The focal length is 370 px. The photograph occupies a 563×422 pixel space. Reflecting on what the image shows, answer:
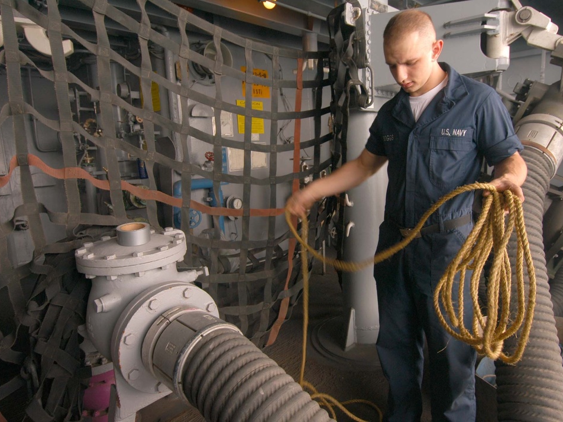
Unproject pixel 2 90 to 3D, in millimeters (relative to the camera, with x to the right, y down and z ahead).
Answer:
(-2632, -1133, 3430)

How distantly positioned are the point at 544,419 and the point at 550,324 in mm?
360

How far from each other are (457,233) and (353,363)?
120 cm

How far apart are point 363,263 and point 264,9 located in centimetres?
235

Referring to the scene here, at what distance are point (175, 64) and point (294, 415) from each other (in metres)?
2.79

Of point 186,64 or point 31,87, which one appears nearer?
point 186,64

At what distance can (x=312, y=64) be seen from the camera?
2.82 meters

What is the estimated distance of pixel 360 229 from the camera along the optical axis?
7.34 ft

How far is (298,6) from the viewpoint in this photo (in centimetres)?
286

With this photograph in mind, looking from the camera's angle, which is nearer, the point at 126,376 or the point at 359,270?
the point at 126,376

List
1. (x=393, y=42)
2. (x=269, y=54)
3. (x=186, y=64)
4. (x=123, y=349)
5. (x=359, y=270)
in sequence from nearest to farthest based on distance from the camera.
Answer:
1. (x=123, y=349)
2. (x=393, y=42)
3. (x=186, y=64)
4. (x=269, y=54)
5. (x=359, y=270)

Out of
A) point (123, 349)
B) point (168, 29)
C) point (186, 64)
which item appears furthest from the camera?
point (168, 29)

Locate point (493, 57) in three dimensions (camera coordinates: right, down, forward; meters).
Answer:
(1.16, -0.84, 2.02)

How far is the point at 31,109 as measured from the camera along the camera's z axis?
1.18 meters

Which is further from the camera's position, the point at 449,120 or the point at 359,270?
the point at 359,270

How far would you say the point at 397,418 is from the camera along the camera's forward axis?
1.62 meters

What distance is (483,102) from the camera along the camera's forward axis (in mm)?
1315

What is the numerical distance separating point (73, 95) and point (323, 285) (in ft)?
9.42

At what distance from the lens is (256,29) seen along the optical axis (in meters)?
3.49

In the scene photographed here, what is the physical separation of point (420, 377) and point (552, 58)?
2604 millimetres

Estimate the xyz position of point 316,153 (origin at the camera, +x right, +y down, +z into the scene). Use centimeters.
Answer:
(22, -35, 225)

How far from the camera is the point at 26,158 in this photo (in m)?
1.19

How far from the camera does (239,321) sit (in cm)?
216
